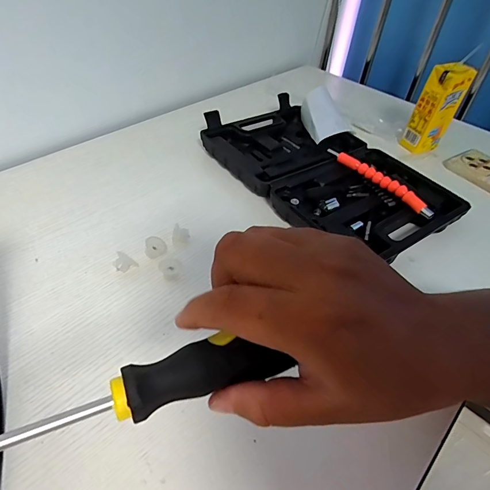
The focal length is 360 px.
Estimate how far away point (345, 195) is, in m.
0.49
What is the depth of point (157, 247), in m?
0.40
